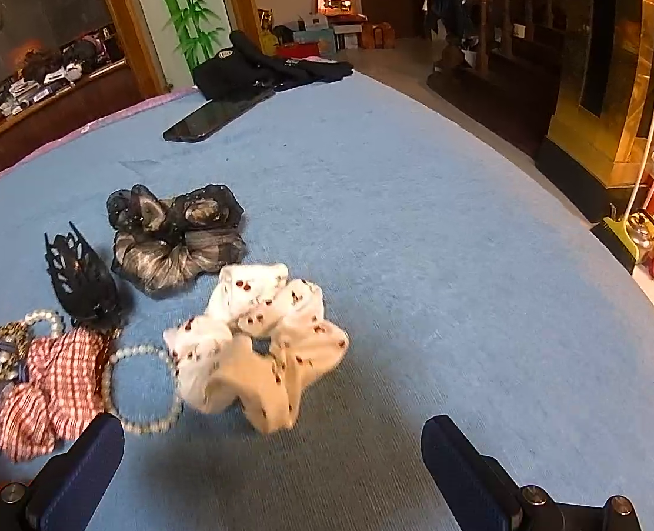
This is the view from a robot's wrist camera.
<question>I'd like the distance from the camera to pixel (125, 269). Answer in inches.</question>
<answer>about 8.2 in</answer>
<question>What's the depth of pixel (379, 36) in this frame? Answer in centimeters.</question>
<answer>about 349.8 cm</answer>
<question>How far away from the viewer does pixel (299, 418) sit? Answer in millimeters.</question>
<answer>about 167 mm</answer>
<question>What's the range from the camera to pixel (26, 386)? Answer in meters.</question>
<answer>about 0.149 m</answer>
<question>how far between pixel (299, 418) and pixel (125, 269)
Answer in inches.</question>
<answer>about 5.7 in</answer>
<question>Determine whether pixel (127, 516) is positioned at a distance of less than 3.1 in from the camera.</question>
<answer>no</answer>
